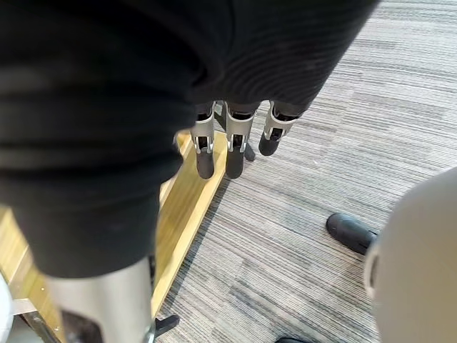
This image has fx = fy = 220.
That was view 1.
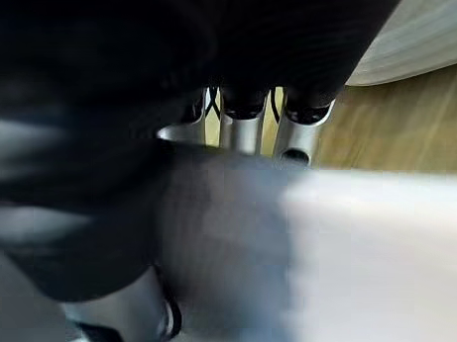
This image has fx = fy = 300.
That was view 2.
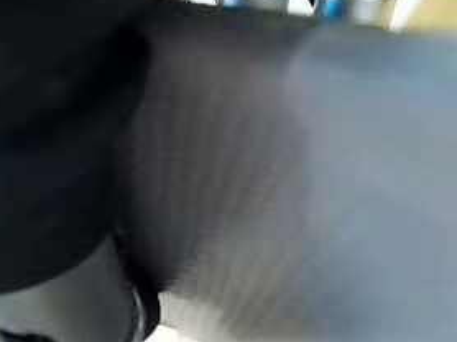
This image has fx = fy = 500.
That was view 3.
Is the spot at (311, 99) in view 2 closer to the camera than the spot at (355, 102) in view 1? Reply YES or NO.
YES
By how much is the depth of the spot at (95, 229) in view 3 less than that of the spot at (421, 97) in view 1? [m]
0.439 meters
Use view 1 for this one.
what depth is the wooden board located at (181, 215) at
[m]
approx. 0.570 meters
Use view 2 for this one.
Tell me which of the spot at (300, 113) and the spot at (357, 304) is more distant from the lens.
the spot at (300, 113)
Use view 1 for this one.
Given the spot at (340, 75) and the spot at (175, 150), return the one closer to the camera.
the spot at (175, 150)
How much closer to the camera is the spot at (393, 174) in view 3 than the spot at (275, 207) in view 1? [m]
0.515 meters
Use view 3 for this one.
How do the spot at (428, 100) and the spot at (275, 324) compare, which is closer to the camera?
the spot at (428, 100)
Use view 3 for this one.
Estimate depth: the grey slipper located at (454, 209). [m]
approx. 0.066 meters
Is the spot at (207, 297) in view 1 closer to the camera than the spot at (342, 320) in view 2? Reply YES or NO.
NO
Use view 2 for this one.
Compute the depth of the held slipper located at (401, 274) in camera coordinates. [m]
approx. 0.075 meters
